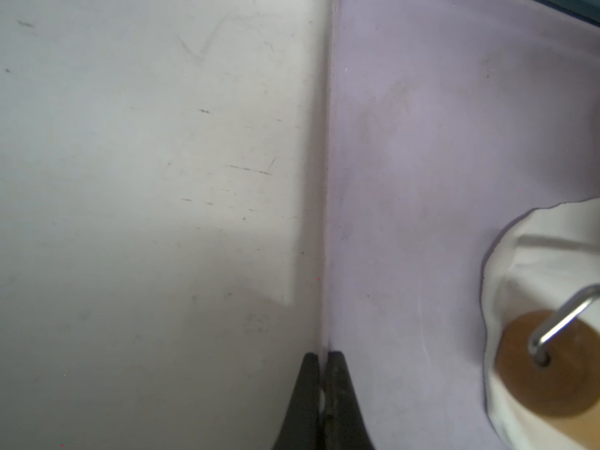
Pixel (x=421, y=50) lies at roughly 11.5 centimeters from the camera.
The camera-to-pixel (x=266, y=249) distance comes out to 10.1 centimeters.
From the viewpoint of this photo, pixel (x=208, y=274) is 9.7 centimeters away.
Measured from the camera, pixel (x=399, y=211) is 10.7 centimeters away.
